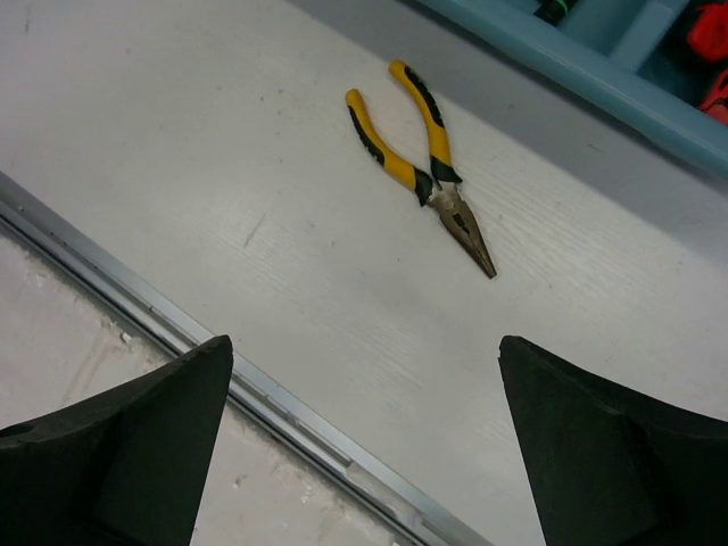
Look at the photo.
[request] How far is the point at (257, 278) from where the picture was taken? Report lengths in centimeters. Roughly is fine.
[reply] 34 cm
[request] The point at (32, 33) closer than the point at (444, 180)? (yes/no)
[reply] no
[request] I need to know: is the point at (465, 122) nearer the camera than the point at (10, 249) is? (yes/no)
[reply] yes
